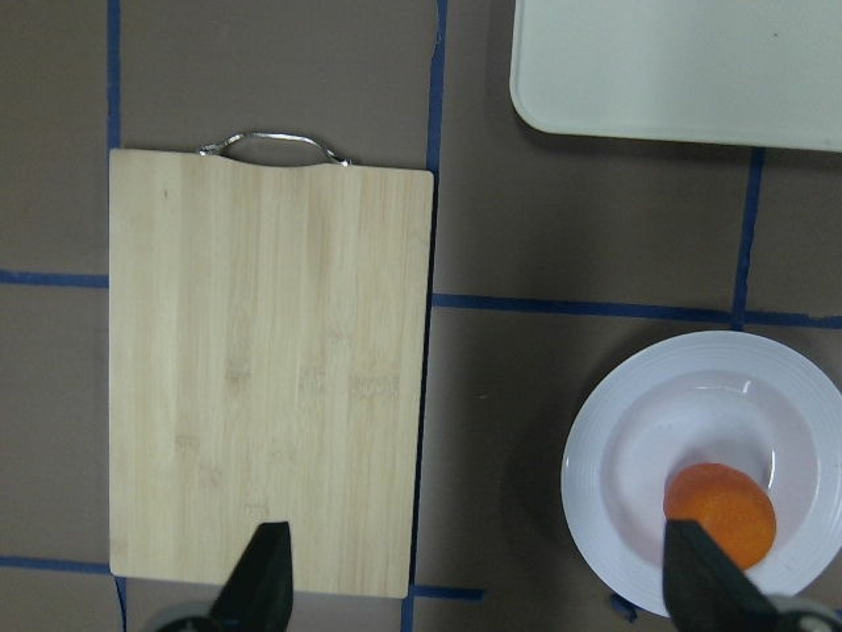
How far forward must the end effector still travel before its fingertips draw level with the plate located at (x=732, y=398)? Answer in cm. Round it. Write numbers in words.
Thirty-one centimetres
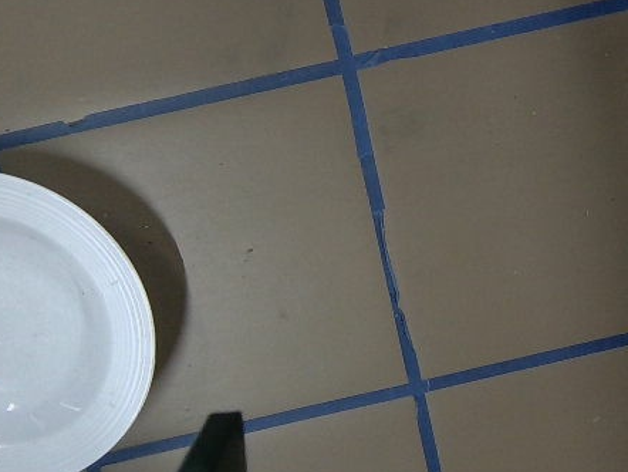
How far forward must the end effector still travel before its fingertips draw level with the plate located at (x=46, y=337)? Answer in cm. Round it. Write numbers in words.
Twenty-nine centimetres
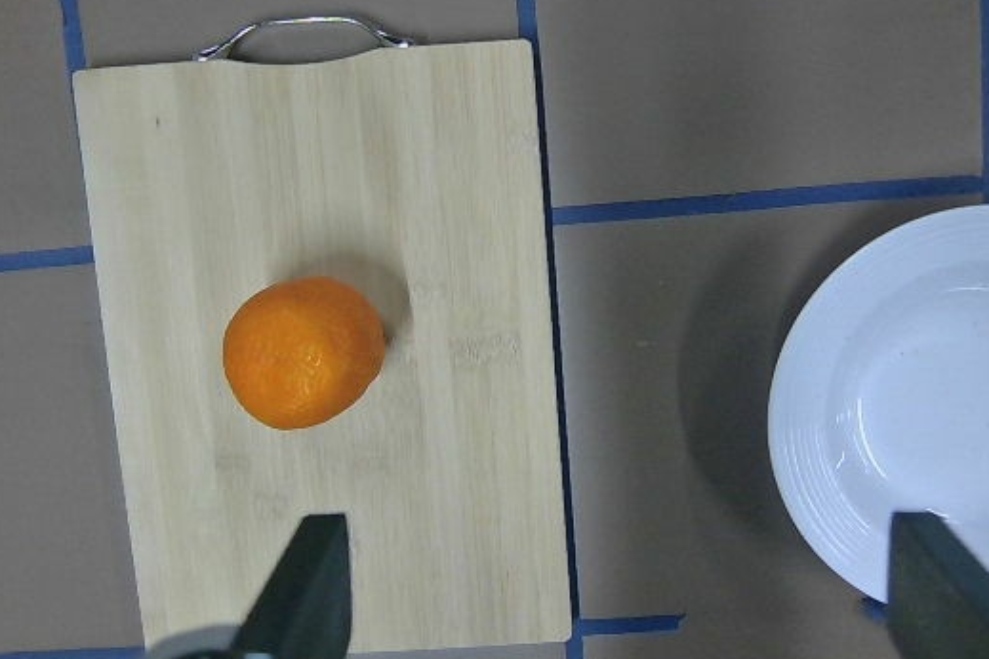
How far forward must the end effector still travel before its fingertips draw level with the plate located at (x=963, y=368)? Answer in cm. Round it. Write numbers in words.
Thirty-two centimetres
